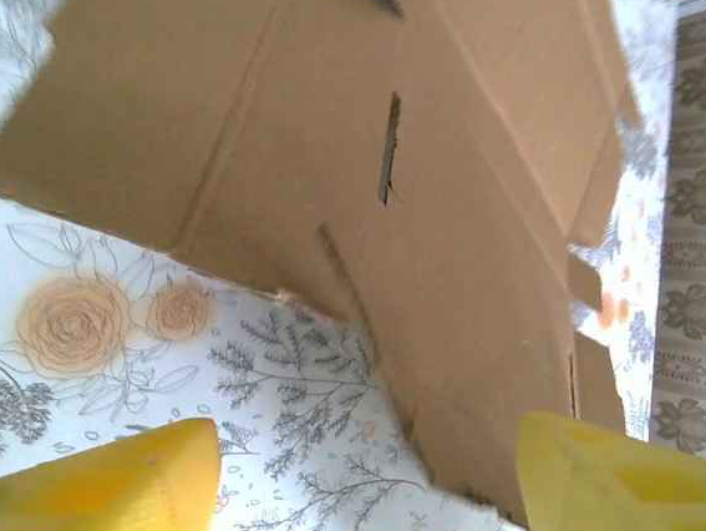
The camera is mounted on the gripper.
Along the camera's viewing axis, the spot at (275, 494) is 25.8 centimeters out.
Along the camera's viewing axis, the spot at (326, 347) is 27.3 centimeters out.
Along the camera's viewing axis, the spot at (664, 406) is 59.7 centimeters out.
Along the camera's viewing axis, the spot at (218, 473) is 9.5 centimeters out.
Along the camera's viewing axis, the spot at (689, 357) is 58.0 centimeters out.
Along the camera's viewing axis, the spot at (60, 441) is 19.5 centimeters out.
